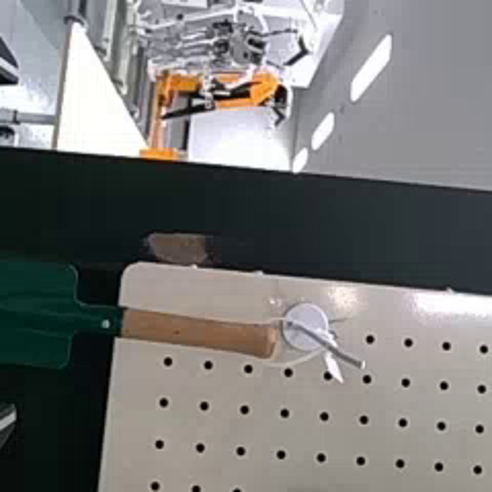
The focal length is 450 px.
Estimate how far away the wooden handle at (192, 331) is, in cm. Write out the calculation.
Actual size ≈ 9.1 cm
Endpoints: (123, 321), (275, 343)
Apparent size = √((275 - 123)² + (343 - 321)²) = 154 px
Depth = focal length × actual size / apparent size = 450 × 9.1 / 154 = 26.6 cm
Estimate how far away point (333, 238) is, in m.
0.39
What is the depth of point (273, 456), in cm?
31.6
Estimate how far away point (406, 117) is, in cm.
316.4
